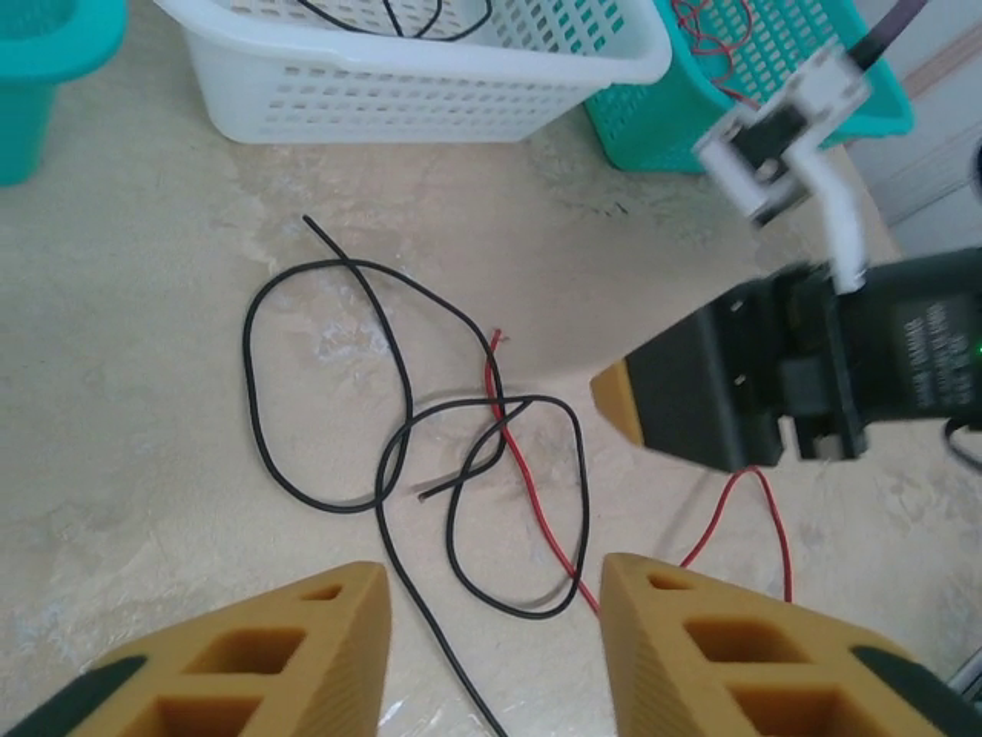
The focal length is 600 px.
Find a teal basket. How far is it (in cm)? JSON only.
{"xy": [649, 126], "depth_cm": 38.7}
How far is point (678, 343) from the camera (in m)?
0.21
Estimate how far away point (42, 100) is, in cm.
20.4
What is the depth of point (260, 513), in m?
0.25
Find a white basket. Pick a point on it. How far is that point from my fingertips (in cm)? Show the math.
Where the fingertips would meet: at (490, 583), depth ≈ 9.4 cm
White basket: at (284, 77), depth ≈ 24.4 cm
Ahead = object depth - fingertip depth = 24.4 - 9.4 = 15.0 cm
Right of the fingertips ≈ -8.3 cm
Down from the fingertips ≈ -15.2 cm
Distance = √(ahead² + right² + down²) = √(15.0² + (-8.3)² + (-15.2)²) = 22.9 cm
